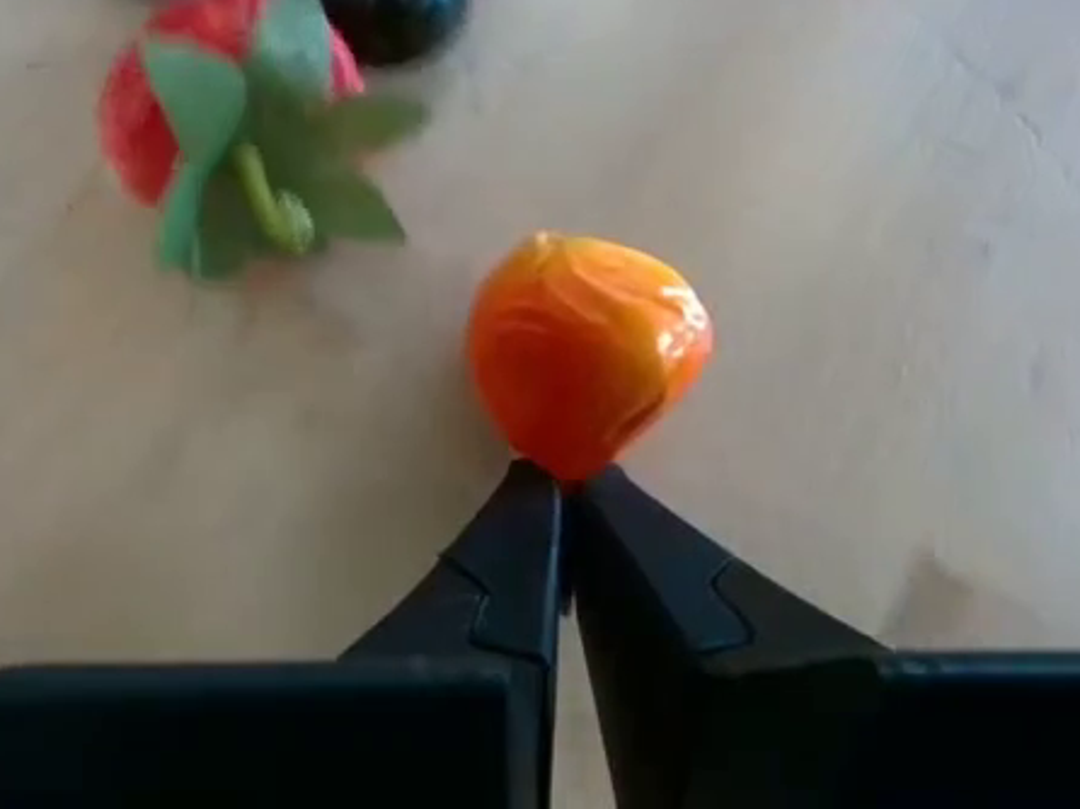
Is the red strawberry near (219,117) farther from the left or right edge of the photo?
Right.

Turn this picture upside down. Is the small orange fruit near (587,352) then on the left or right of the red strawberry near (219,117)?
Left.

